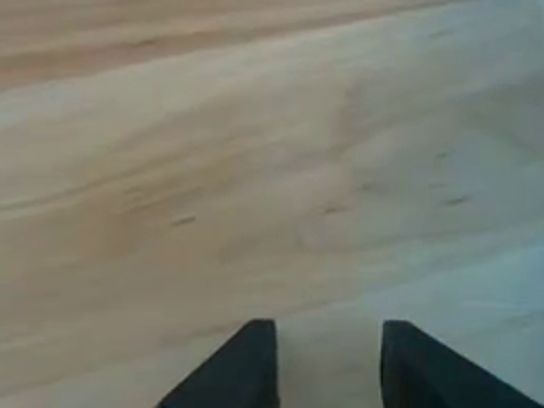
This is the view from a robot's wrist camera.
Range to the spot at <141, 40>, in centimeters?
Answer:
approximately 9.8 cm
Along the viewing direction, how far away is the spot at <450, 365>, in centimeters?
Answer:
approximately 8.6 cm
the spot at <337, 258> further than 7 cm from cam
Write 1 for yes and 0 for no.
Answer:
1
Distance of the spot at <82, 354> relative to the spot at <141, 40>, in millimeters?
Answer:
approximately 46 mm
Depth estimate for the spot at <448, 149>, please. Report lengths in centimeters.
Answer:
approximately 10.9 cm
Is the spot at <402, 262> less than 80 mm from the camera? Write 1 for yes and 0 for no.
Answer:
0
